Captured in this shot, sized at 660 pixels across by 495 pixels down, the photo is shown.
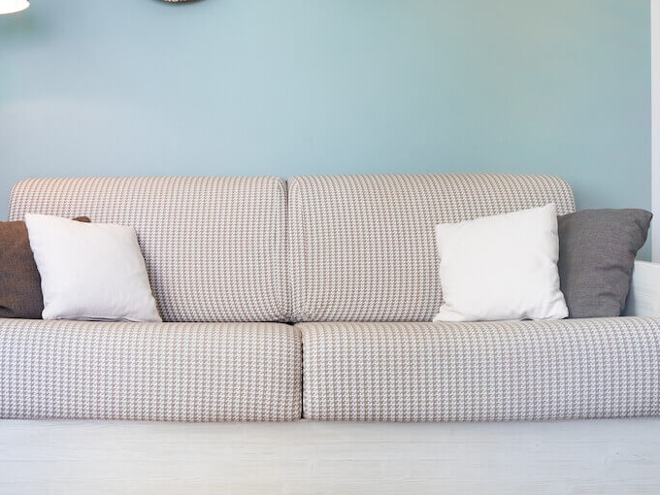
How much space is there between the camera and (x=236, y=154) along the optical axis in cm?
281

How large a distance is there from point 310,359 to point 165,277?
73 cm

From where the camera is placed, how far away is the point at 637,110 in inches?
110

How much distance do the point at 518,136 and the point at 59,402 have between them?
1750 mm

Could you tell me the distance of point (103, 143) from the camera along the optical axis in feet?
9.25

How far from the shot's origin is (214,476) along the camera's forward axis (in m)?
1.98

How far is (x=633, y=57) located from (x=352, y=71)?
40.0 inches

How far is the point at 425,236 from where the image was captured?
2.47 m

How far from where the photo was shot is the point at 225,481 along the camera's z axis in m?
1.98

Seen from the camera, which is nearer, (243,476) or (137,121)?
(243,476)

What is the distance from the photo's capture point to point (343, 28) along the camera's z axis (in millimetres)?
2773

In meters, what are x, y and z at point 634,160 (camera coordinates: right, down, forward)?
(1.10, -0.31, 2.80)

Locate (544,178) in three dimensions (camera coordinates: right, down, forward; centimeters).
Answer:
(71, -23, 259)

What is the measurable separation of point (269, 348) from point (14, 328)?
63cm

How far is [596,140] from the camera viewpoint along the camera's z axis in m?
2.79

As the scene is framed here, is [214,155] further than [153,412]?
Yes

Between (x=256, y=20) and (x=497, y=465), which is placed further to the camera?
(x=256, y=20)

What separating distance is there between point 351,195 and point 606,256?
813 millimetres

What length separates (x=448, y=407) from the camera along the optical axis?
6.27 ft

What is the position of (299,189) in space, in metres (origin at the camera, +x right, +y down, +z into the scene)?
(-0.10, -0.19, 2.56)

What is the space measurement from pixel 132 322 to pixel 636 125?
1.87 m
